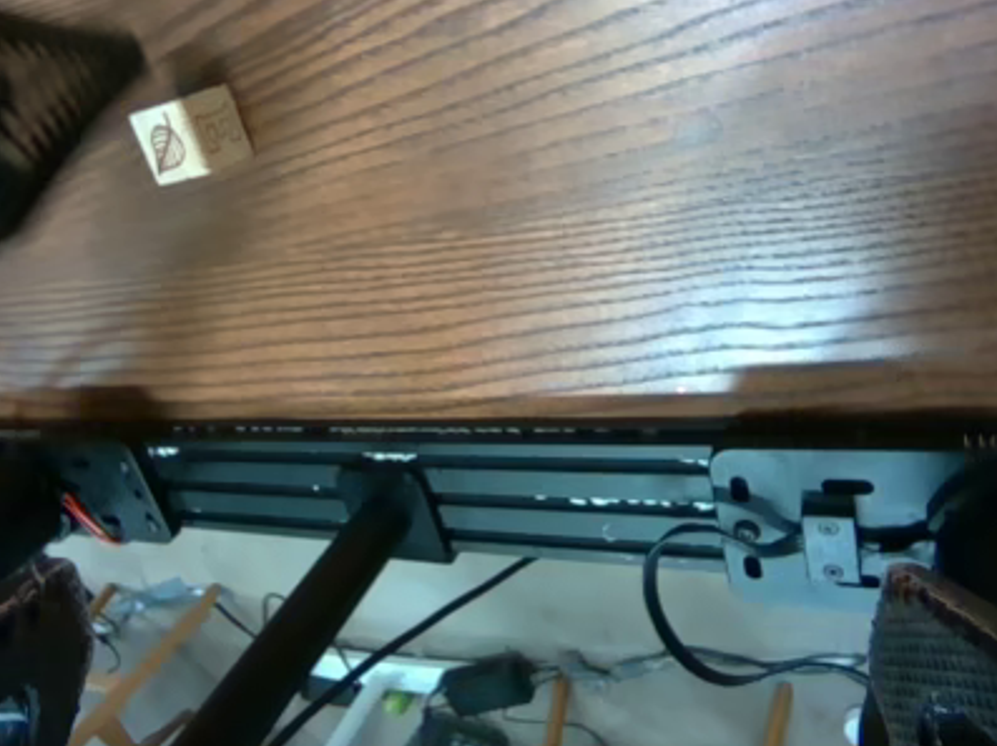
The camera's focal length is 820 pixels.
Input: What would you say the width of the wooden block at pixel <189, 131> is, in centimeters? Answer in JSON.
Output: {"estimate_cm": 4.0}
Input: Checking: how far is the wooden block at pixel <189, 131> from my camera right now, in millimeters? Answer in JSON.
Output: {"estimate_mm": 319}
